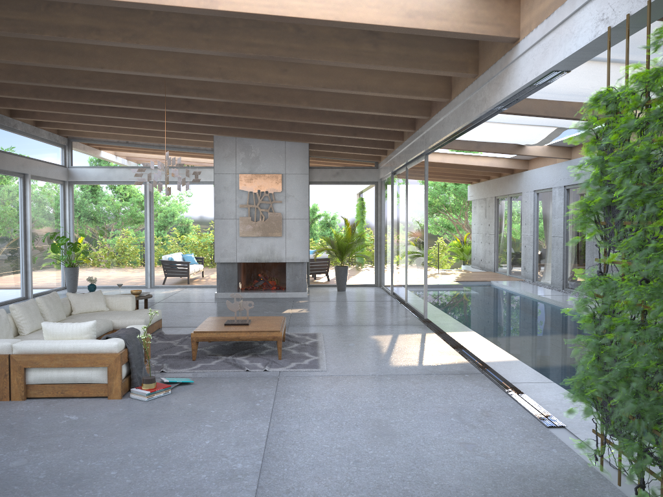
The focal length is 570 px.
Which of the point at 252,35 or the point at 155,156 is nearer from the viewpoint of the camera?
the point at 252,35

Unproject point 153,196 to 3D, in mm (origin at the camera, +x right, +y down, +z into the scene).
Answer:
(-4462, -1309, 14417)

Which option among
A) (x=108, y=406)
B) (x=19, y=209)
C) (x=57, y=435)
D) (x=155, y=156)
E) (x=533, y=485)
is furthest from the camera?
(x=155, y=156)

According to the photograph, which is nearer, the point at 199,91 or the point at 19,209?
the point at 199,91

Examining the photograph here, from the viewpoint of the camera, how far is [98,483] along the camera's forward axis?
3503 millimetres

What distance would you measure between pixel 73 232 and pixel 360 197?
7.25m

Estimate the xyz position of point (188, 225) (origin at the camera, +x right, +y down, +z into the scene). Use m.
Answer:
(-3.60, -0.58, 14.49)

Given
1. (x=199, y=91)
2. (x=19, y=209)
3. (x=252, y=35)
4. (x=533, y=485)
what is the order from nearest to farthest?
1. (x=533, y=485)
2. (x=252, y=35)
3. (x=199, y=91)
4. (x=19, y=209)

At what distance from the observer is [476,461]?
3.82 m

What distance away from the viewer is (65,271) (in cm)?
1324

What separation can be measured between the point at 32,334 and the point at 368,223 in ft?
30.5

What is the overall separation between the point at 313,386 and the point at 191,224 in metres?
9.69

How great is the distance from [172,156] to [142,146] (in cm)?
76

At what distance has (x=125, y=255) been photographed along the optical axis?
14.4 meters

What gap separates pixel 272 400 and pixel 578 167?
10.5 ft

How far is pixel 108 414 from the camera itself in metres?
4.78

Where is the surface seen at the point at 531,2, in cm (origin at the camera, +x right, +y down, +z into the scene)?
(159, -196, 458)

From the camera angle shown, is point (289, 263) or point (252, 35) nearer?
point (252, 35)

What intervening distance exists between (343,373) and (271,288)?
7.03m

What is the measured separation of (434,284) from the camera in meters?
15.0

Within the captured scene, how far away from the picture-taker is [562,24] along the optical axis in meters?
4.07

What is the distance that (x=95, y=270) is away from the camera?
14.4 m

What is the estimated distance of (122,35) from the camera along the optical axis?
5.83 meters
